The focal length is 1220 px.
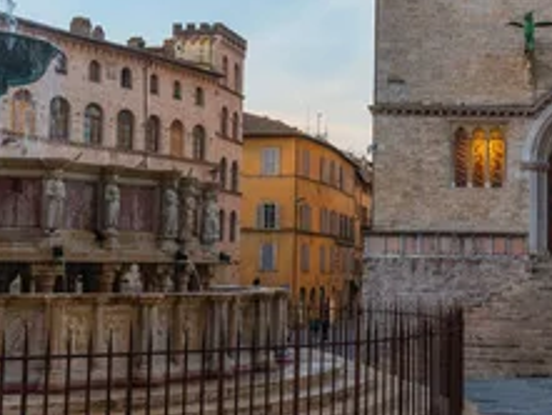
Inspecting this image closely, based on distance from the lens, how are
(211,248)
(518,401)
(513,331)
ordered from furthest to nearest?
1. (513,331)
2. (518,401)
3. (211,248)

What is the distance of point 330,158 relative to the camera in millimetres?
68164

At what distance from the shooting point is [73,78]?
4823cm

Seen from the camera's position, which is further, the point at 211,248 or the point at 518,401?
the point at 518,401

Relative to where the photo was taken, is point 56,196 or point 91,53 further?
point 91,53

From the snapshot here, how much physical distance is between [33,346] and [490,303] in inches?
704

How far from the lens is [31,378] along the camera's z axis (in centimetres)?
1113

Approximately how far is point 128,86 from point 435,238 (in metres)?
23.6

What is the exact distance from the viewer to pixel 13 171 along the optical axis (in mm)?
12640

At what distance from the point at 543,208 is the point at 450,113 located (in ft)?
11.5

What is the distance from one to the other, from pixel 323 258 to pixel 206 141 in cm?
1321

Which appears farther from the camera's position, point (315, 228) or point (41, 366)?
point (315, 228)

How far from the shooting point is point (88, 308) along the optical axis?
11.2 meters

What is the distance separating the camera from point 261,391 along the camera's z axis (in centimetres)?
1177

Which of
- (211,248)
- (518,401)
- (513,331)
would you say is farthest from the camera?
(513,331)

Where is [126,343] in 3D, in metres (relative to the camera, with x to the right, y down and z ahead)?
(-1.34, 1.22, 11.50)

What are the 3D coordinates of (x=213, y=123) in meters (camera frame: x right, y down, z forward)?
(-2.85, -3.88, 56.87)

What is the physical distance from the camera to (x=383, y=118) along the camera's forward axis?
31941 mm

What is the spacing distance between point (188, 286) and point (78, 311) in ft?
10.8

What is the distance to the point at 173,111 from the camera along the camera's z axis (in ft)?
176

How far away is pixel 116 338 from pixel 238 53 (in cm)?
5053

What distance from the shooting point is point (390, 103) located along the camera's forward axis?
105 ft

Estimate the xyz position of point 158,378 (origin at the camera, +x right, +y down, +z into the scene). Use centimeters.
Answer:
(-105, 155, 1159)
